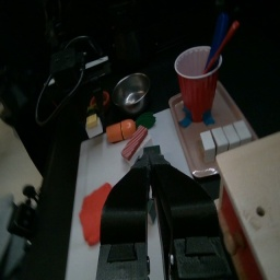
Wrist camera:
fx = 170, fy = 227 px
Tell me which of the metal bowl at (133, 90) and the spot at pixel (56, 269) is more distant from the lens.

the metal bowl at (133, 90)

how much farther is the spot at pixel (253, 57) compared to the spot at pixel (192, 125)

approximately 89 mm

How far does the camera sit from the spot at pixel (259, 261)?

approximately 171 mm

